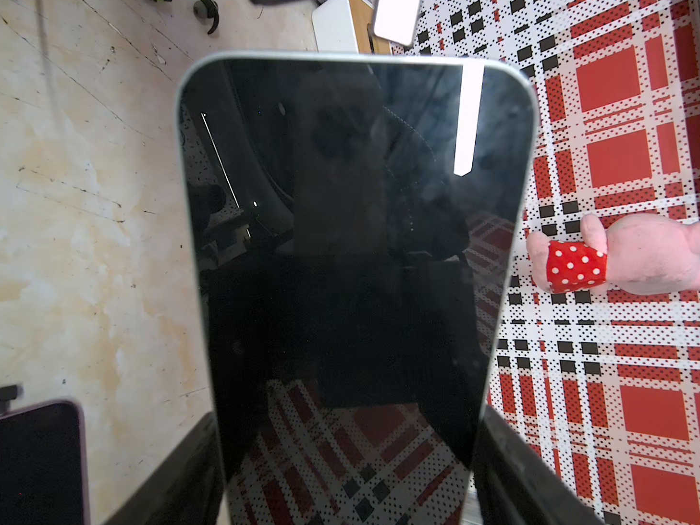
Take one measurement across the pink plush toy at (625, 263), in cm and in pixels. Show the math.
True size ≈ 9.3 cm
Opposite edges: (625, 216), (625, 290)
Apparent size = 290 - 216 = 74 px
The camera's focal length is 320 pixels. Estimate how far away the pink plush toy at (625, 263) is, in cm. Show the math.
Distance from the camera = focal length × true size / apparent size = 320 × 9.3 / 74 = 40.2 cm
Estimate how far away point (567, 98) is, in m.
0.526
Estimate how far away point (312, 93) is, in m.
0.065
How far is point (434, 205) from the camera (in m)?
0.072
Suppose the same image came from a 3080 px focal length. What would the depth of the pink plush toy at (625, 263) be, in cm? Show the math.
Distance from the camera = focal length × true size / apparent size = 3080 × 9.3 / 74 = 387.1 cm
